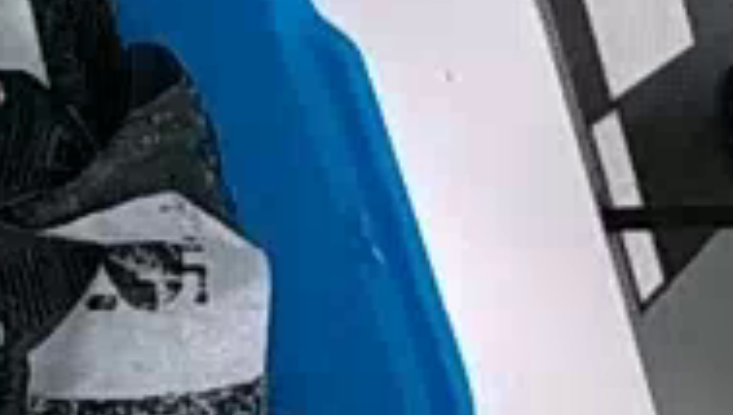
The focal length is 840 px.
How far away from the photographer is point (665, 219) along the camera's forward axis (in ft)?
5.178

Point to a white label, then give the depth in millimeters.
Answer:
[145, 316], 193 millimeters

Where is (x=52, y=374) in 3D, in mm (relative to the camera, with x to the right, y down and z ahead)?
(-71, 38, 188)

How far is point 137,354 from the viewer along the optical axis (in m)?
0.193

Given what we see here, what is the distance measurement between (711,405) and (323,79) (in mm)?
2074

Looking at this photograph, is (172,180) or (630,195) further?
(630,195)

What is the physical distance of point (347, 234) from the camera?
0.201 meters

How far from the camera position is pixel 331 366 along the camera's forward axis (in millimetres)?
219

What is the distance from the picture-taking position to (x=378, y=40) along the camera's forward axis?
0.303m

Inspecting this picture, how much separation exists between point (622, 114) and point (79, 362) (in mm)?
1745

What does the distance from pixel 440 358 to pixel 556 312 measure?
0.168 m

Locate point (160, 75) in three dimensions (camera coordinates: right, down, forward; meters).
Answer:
(-0.049, -0.032, 0.202)

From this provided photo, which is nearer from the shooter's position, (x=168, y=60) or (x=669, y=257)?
(x=168, y=60)

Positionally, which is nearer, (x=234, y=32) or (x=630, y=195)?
(x=234, y=32)

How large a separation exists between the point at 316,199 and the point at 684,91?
6.439 feet

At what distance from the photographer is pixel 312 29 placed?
0.630 ft

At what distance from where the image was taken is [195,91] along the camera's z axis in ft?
0.660

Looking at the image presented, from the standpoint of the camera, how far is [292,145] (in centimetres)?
19.9
